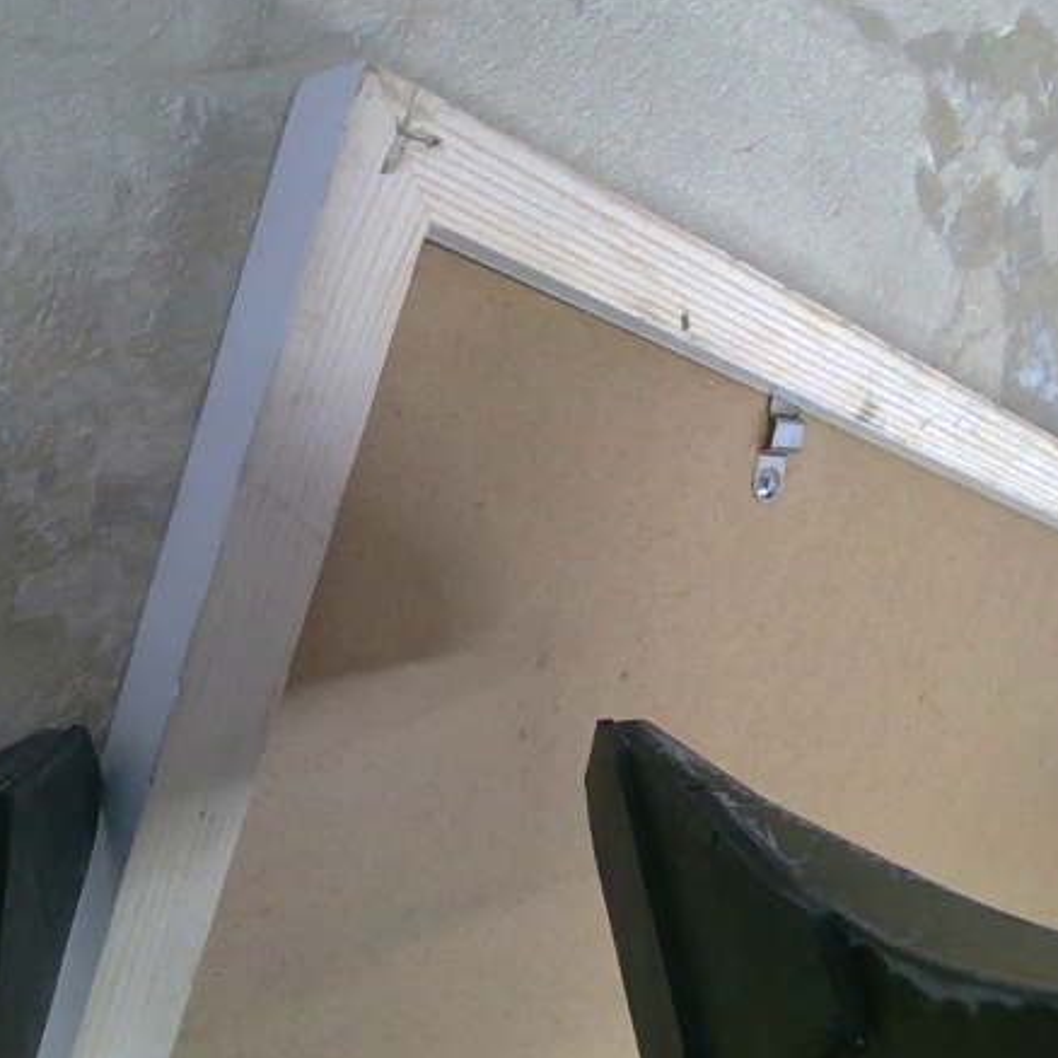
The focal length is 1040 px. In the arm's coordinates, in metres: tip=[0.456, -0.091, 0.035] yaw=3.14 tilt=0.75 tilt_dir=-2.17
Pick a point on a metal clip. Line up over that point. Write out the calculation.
Metal clip: pixel (783, 433)
Where the gripper would land: (308, 717)
Gap right in the image ≈ 0.098 m
Gap up in the image ≈ 0.039 m
Image right, in the arm's axes = (cos(yaw), sin(yaw)) = (cos(3.14), sin(3.14)) = (-1.000, 0.002)
Image up, in the arm's axes = (-sin(yaw), cos(yaw)) = (-0.002, -1.000)
Move = gap right × image right + gap up × image up = 0.098 × (-1.000, 0.002) + 0.039 × (-0.002, -1.000) = (-0.098, -0.039) m
New position = tip + move = (0.456, -0.091) + (-0.098, -0.039) = (0.358, -0.130) m
Distance to move = √((-0.098)² + (-0.039)²) = 0.105 m
Already lined up (within 0.02 m)? 0.105 ≥ 0.02, so no
